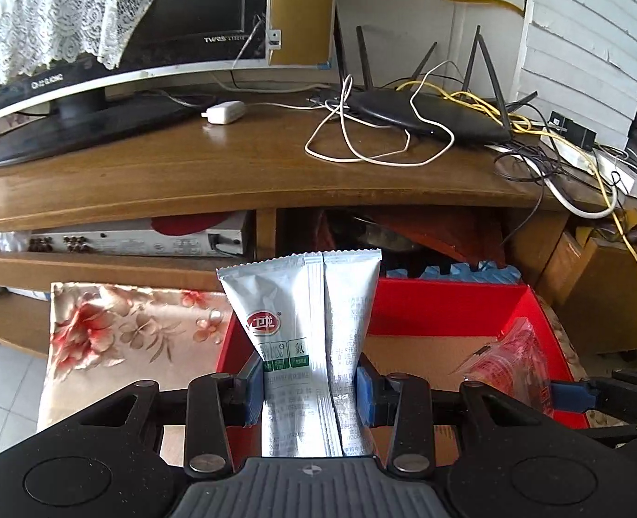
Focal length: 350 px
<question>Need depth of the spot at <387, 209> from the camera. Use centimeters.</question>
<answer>43.2 cm.</answer>
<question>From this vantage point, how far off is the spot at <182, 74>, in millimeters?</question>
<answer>613 mm.</answer>
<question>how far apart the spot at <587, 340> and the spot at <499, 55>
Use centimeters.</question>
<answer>57.0 cm.</answer>
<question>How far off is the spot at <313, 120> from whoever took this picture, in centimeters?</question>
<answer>46.5 cm.</answer>
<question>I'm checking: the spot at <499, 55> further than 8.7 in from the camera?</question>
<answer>Yes.</answer>
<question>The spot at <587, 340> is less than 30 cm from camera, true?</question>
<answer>No.</answer>
